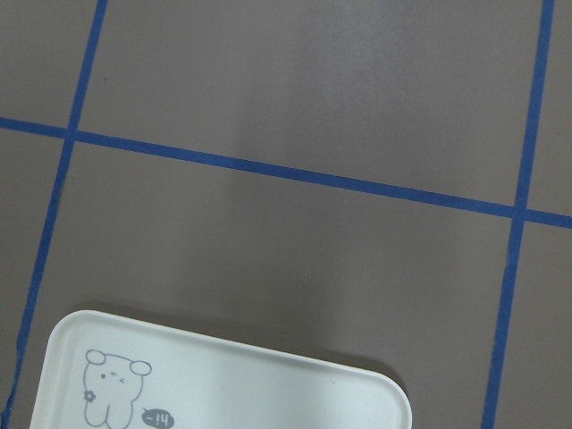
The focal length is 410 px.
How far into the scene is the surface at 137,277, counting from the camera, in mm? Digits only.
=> 369
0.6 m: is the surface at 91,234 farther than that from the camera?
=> nope
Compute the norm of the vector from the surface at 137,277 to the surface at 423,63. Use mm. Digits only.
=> 319
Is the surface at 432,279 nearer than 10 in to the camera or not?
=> nope
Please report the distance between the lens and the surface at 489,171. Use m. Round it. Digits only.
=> 0.35
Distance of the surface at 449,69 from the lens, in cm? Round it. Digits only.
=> 36
